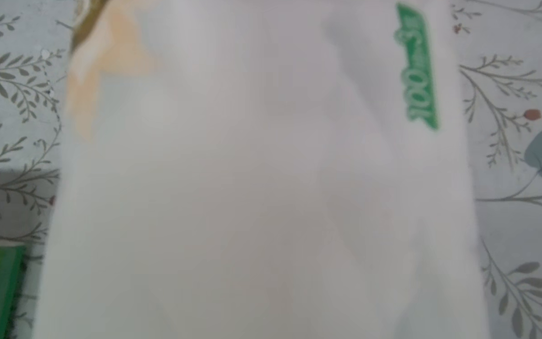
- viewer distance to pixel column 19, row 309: 126 mm.
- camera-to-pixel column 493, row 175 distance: 149 mm.
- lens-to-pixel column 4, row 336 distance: 124 mm.
